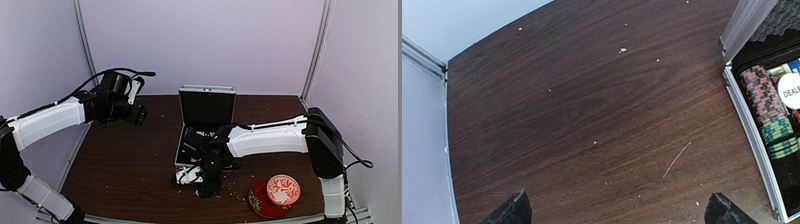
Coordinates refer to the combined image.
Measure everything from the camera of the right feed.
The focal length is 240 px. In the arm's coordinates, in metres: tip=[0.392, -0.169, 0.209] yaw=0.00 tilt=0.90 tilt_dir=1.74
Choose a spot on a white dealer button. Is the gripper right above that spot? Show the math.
White dealer button: pixel (794, 90)
Spot straight below the gripper: (651, 200)
Error right in the picture ~ 0.189 m
Error up in the picture ~ 0.107 m
Picture right, in the arm's axes = (cos(yaw), sin(yaw)) = (cos(0.00), sin(0.00)) = (1.000, 0.000)
Picture up, in the arm's axes = (-sin(yaw), cos(yaw)) = (0.000, 1.000)
Move = error right * picture right + error up * picture up = 0.189 * (1.000, 0.000) + 0.107 * (0.000, 1.000) = (0.189, 0.107) m
New position = tip + move = (0.392, -0.169) + (0.189, 0.107) = (0.581, -0.062) m
Distance to move = sqrt(0.189**2 + 0.107**2) = 0.217 m
Lined up (within 0.02 m)? 0.217 >= 0.02, so no
